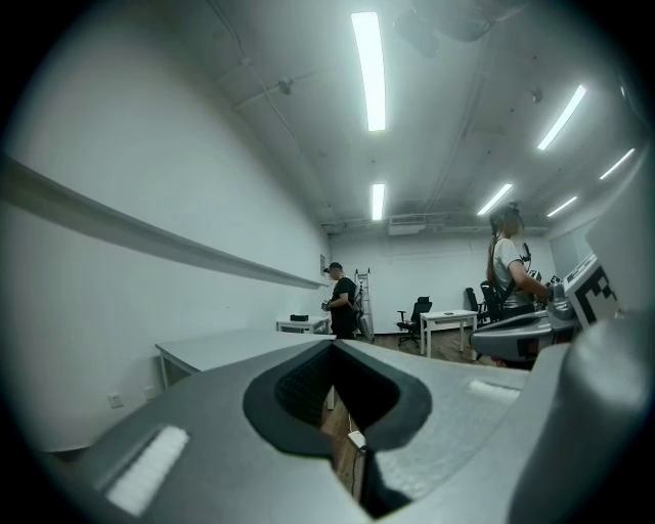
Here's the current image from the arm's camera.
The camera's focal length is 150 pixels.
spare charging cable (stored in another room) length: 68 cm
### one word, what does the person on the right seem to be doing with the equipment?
operating

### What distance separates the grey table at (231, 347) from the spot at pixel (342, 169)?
2.86 meters.

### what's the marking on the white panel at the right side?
black blocky squares, like a fiducial tag

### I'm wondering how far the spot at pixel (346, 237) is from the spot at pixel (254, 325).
3.51 meters.

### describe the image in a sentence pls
A fisheye view of a white room with strip lights, a few tables and office chairs, a person in black with a cap standing at the back, and another person in a light top at some equipment on the right.

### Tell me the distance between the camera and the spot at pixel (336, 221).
3.71 meters.

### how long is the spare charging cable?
68 cm

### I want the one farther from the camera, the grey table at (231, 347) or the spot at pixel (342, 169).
The spot at pixel (342, 169).

